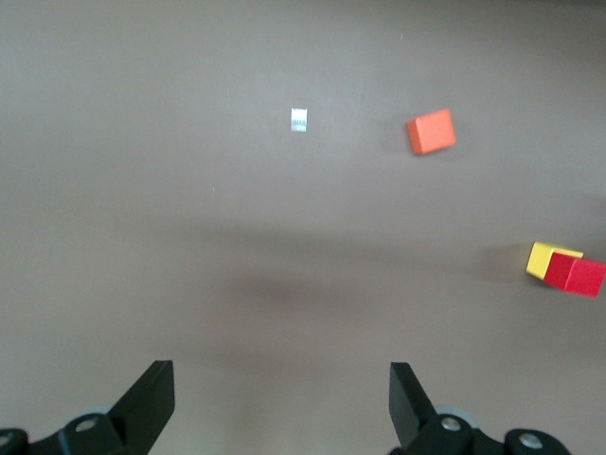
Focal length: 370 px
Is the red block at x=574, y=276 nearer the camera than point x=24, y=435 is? nope
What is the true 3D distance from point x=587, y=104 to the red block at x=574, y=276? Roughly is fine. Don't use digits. two hundred sixty millimetres
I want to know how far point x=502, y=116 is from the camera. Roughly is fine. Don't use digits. five hundred fifty millimetres
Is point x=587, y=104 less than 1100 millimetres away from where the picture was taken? yep
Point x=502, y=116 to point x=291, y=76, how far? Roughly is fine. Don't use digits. three hundred twenty-four millimetres
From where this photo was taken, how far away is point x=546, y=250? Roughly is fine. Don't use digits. five hundred fifty-eight millimetres
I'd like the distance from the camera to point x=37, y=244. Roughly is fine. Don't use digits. six hundred four millimetres
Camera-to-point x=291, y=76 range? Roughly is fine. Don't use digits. five hundred forty-four millimetres
